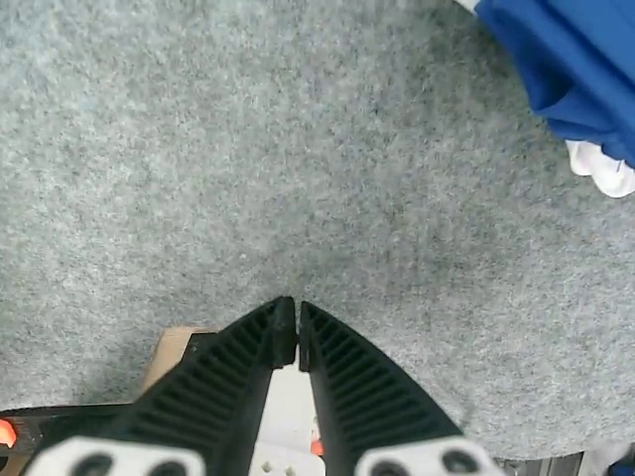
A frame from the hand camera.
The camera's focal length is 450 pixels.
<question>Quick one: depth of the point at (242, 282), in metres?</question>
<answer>0.213m.</answer>
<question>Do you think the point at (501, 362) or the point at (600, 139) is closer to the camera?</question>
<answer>The point at (600, 139).</answer>
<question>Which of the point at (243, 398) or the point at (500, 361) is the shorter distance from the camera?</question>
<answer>The point at (243, 398).</answer>
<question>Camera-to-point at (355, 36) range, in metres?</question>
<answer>0.164m.</answer>
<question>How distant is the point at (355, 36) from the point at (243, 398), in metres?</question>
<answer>0.131m.</answer>
